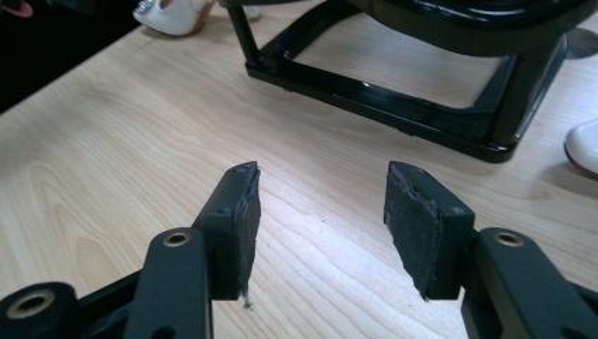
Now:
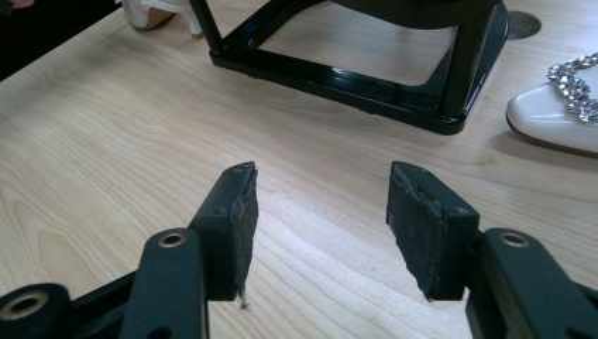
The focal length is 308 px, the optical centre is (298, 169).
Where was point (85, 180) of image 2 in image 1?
[121, 188]
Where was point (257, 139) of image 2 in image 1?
[291, 156]
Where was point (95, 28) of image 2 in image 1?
[135, 35]
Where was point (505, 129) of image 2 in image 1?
[562, 160]
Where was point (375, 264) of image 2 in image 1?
[414, 301]
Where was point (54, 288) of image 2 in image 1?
on the gripper
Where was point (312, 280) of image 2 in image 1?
[345, 312]
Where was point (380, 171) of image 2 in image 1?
hidden
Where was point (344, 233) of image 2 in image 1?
[381, 264]
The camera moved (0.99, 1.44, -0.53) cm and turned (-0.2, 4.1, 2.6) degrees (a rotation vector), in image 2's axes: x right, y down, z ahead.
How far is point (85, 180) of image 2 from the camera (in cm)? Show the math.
In image 1: (121, 188)
Lens distortion: small
Without the rotation = (121, 188) rotated by (0.2, -4.1, -2.6) degrees = (92, 197)
Parallax in y = 197 - 180 = 17 px
Pixels from centre = 197 - 169 = 28 px
Depth = (focal length * move down - pixels from centre * move ahead) / parallax = (308 * 1.44 - 28 * (-0.53)) / 17 = (443.52 - (-14.84)) / 17 = 458.36 / 17 = 27.0 cm
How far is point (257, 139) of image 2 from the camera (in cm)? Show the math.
In image 1: (291, 156)
Lens distortion: small
Without the rotation = (291, 156) rotated by (0.2, -4.1, -2.6) degrees = (268, 156)
Parallax in y = 156 - 139 = 17 px
Pixels from centre = 156 - 169 = -13 px
Depth = (focal length * move down - pixels from centre * move ahead) / parallax = (308 * 1.44 - (-13) * (-0.53)) / 17 = (443.52 - 6.89) / 17 = 436.63 / 17 = 25.7 cm
